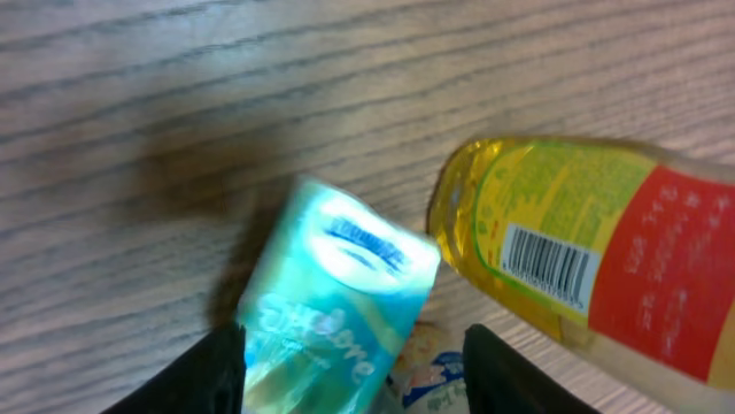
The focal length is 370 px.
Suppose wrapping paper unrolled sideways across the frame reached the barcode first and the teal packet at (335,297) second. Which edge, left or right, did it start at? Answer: right
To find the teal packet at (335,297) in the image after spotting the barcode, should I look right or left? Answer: left
